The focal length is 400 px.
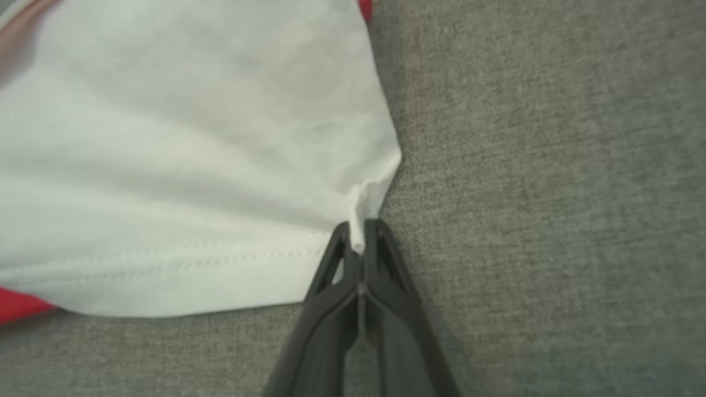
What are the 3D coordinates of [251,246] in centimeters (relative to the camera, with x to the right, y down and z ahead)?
(-2.6, 1.2, 10.3)

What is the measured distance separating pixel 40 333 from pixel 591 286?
154mm

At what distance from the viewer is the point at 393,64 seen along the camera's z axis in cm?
10.7

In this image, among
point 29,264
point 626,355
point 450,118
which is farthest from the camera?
point 29,264

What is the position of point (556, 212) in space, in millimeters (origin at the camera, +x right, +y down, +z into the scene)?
(43, 3, 84)

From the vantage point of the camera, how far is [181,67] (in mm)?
112

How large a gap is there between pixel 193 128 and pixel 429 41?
0.070 meters

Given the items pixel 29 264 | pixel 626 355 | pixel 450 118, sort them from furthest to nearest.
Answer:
pixel 29 264 > pixel 450 118 > pixel 626 355

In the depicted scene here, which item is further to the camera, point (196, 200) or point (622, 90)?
point (196, 200)

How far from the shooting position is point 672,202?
78 mm

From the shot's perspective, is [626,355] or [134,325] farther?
[134,325]

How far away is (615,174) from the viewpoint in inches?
3.25

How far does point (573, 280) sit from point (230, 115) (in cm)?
9.2

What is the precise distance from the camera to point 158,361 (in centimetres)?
10.4

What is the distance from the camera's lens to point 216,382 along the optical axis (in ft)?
0.318

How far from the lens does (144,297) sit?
0.108 meters

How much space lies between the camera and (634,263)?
77 millimetres

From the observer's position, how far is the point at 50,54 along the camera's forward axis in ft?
0.431

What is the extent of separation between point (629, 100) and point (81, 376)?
6.23 inches

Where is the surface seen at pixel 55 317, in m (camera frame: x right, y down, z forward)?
(-0.094, 0.037, 0.121)

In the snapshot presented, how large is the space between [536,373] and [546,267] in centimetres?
2.1
